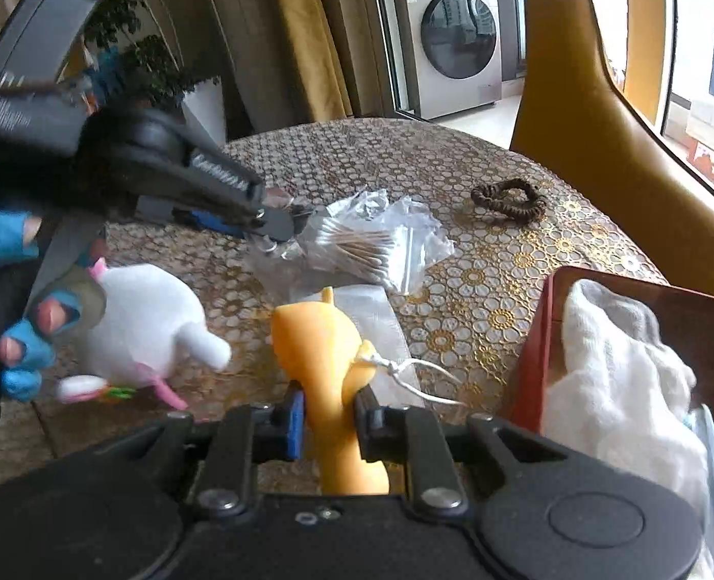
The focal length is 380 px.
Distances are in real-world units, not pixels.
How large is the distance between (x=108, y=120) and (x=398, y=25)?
1617mm

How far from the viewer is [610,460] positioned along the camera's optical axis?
116 millimetres

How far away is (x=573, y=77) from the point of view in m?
0.49

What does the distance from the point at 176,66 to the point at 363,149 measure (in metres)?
1.44

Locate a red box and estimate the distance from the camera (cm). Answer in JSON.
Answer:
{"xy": [544, 351], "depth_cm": 16.3}

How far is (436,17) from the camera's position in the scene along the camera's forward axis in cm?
131.4

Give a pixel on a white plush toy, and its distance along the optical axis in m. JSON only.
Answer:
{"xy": [146, 326], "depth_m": 0.217}

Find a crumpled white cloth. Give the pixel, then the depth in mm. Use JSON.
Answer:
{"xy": [615, 372], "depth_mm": 143}

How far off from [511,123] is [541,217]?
1608mm

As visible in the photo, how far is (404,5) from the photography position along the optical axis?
1.23 meters

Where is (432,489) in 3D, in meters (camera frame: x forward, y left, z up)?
(0.061, -0.014, -0.036)

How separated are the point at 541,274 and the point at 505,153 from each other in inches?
8.17

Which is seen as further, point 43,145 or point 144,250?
point 144,250

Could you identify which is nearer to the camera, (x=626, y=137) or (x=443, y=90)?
(x=626, y=137)

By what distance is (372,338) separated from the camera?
0.771 ft

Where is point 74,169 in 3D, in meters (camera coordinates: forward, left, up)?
(0.100, 0.097, 0.043)

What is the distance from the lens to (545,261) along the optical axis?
28.3 centimetres

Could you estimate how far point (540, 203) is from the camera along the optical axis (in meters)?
0.32

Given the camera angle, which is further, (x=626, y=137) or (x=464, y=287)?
(x=626, y=137)

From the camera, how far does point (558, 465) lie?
0.213 feet

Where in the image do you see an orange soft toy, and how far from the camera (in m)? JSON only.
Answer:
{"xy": [324, 351], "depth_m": 0.149}
